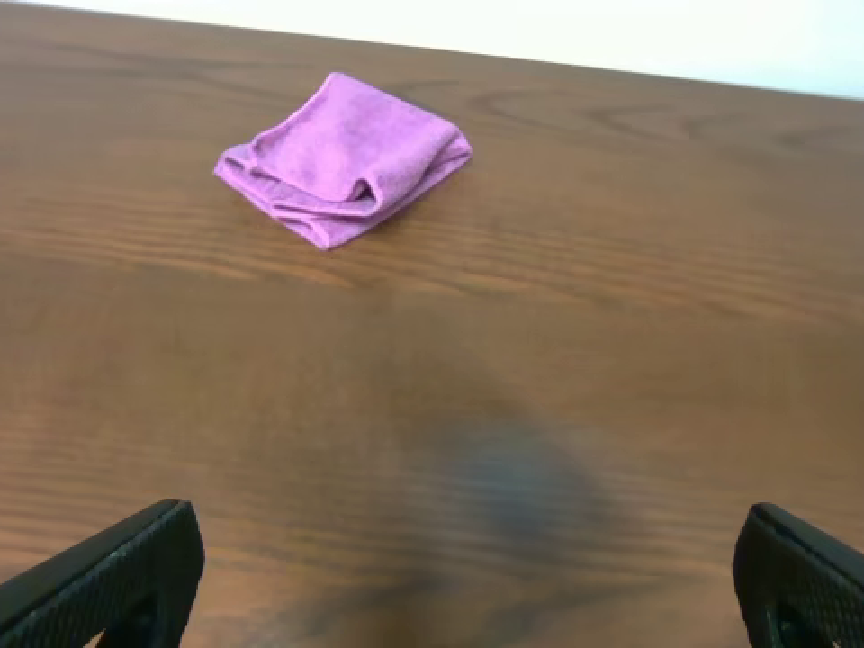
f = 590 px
**Question:** How far off are the gripper fingertips from the cloth near <333, 170>? Tell me briefly.
**Answer:** Something like 0.352 meters.

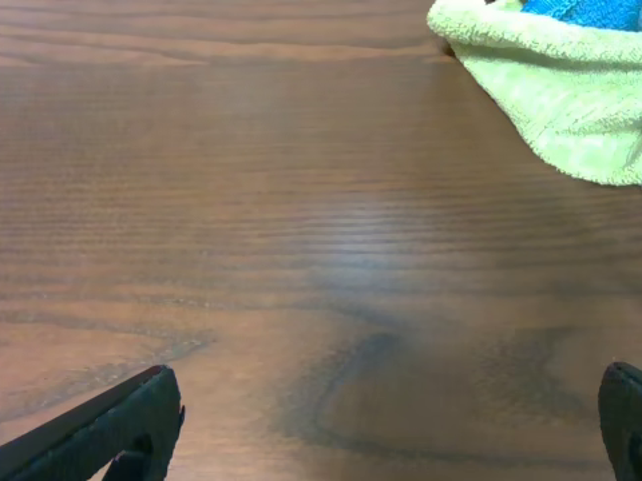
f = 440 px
**Question:** How far off are the gripper fingertips from the cloth near <595, 88>? Tell me briefly.
**Answer:** Something like 0.191 meters.

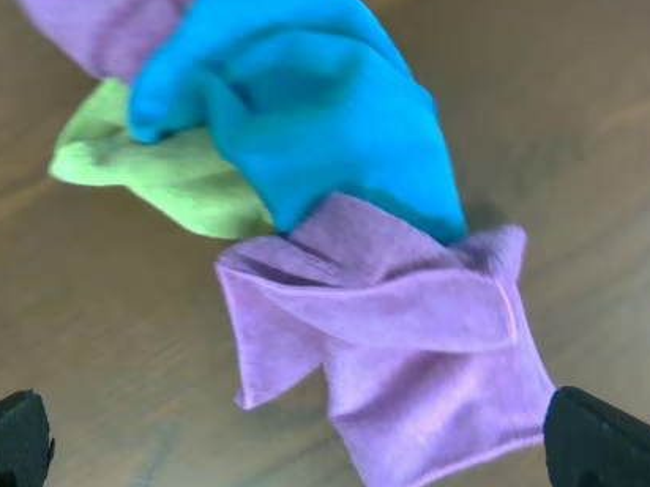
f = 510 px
**Question:** How far off are the gripper fingertips from the cloth near <379, 306>? Tell me briefly.
**Answer:** Something like 0.184 meters.

